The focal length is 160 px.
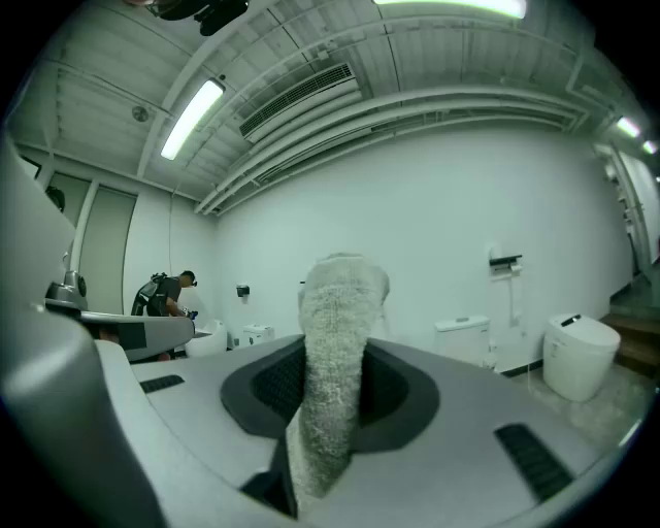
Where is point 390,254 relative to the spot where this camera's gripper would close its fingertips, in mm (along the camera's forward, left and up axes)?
(1204, -535, 118)

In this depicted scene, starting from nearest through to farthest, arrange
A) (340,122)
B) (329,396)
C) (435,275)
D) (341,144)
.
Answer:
(329,396) → (435,275) → (340,122) → (341,144)

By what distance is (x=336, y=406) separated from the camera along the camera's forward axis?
0.222 feet

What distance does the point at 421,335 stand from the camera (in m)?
1.109

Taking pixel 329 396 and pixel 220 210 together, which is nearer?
pixel 329 396

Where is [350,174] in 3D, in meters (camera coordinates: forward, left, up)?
(1.580, -0.221, 0.958)

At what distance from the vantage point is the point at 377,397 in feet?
0.212

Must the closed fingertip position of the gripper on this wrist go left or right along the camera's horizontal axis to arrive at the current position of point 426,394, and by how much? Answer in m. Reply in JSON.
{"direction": "right", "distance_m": 0.041}

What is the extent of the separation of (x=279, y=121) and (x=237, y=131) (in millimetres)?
633

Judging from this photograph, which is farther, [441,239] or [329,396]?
[441,239]

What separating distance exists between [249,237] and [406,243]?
212.5cm

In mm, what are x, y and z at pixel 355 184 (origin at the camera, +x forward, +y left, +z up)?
(1539, -267, 822)

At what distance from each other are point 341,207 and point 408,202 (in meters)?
0.663

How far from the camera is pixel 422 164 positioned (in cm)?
124.9

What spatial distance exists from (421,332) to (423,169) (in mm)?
1487

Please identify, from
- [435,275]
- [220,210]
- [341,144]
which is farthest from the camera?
[220,210]

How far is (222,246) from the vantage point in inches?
100.90

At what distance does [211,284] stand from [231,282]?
0.589 metres

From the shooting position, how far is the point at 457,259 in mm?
1059

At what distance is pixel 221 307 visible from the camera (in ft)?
7.779

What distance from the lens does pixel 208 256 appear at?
2.519m

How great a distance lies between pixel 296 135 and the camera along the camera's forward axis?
4.358 feet

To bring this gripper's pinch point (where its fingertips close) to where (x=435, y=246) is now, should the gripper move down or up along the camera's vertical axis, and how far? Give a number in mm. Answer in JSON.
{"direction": "up", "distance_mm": 174}

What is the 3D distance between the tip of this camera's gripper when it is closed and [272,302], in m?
1.919

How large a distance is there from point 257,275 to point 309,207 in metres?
1.151

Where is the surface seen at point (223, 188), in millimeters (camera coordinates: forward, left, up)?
(1921, 1585, 1091)

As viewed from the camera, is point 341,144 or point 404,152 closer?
point 404,152
